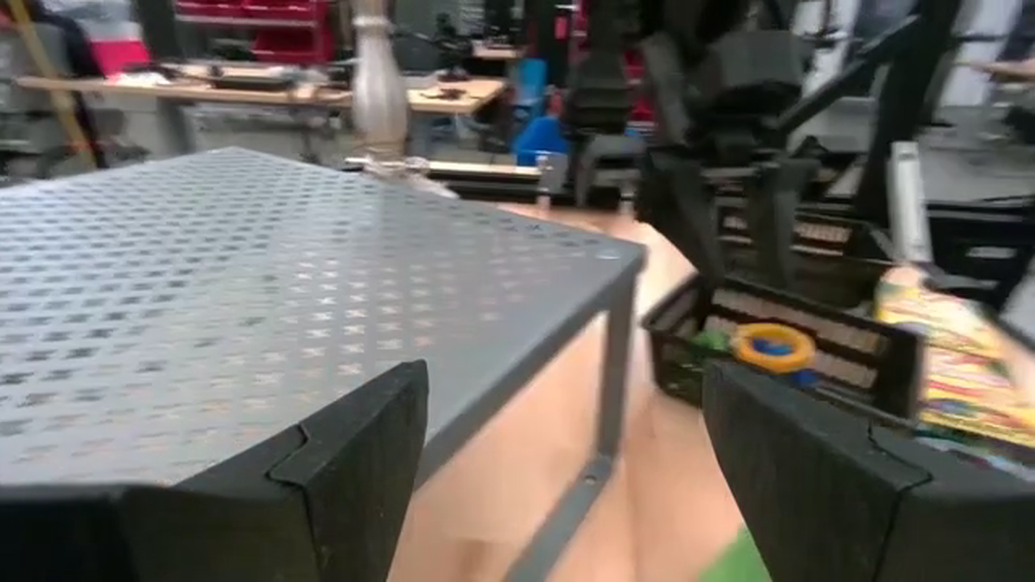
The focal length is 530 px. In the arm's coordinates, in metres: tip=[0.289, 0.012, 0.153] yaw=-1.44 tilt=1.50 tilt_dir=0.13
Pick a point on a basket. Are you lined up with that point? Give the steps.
Basket: pixel (867, 366)
Spot straight below the gripper: (565, 474)
Gap right in the image ≈ 0.227 m
Gap up in the image ≈ 0.214 m
Image right, in the arm's axes = (cos(yaw), sin(yaw)) = (cos(-1.44), sin(-1.44)) = (0.130, -0.991)
Image up, in the arm's axes = (-sin(yaw), cos(yaw)) = (0.991, 0.130)
Move = gap right × image right + gap up × image up = 0.227 × (0.130, -0.991) + 0.214 × (0.991, 0.130) = (0.242, -0.197) m
Goal = tip + move = (0.289, 0.012) + (0.242, -0.197) = (0.531, -0.185) m
Distance to move = √(0.242² + (-0.197)²) = 0.312 m
Lined up (within 0.02 m)? 0.312 ≥ 0.02, so no
